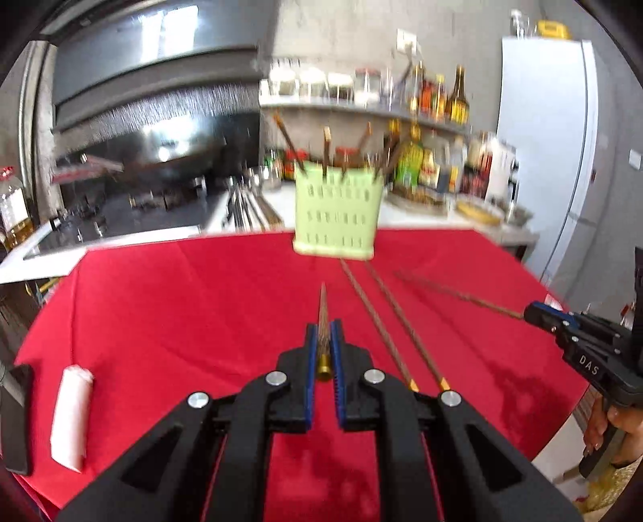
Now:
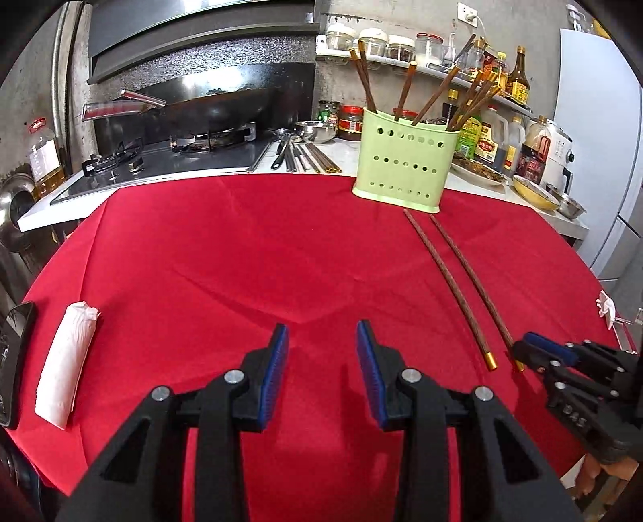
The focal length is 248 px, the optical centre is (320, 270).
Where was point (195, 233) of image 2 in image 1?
[160, 300]
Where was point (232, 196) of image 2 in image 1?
[187, 259]
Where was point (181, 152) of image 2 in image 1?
[140, 210]
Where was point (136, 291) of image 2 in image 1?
[119, 355]
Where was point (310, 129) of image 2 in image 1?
[256, 179]
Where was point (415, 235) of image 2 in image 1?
[349, 283]
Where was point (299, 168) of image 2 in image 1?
[246, 224]
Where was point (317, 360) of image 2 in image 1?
hidden
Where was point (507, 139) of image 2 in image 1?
[449, 160]
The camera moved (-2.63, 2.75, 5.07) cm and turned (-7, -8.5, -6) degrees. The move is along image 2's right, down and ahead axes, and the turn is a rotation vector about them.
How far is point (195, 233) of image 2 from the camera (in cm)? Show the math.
In image 1: (160, 300)
Lens distortion: too large to triangulate
Depth by eye ≈ 26.8 cm
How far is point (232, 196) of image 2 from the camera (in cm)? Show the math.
In image 1: (187, 259)
Lens distortion: too large to triangulate
Depth by eye ≈ 34.3 cm
